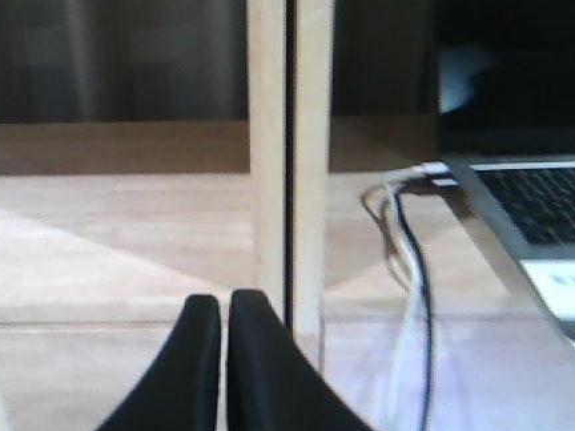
Between the surface at (458,306) and the surface at (418,157), which is further from where the shot was taken?
=> surface at (418,157)
Is the surface at (538,387) less than 99 centimeters away from where the picture was taken?
=> yes
Does the surface at (184,95) lie farther from the camera than the surface at (17,285)?
=> yes
Between the surface at (418,157) and the surface at (97,245), how far is it in centimetres?
=> 30
